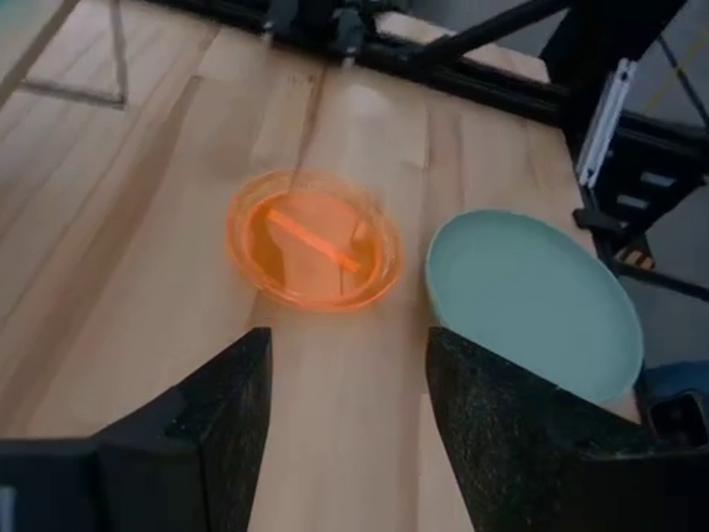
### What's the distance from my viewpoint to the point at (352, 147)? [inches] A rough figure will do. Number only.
22

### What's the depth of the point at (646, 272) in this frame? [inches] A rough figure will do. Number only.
84

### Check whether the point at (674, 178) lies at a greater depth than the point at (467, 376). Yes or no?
Yes

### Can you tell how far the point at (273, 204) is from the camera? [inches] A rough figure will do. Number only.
18

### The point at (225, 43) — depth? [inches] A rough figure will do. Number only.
24

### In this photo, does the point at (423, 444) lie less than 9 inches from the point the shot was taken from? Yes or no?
No

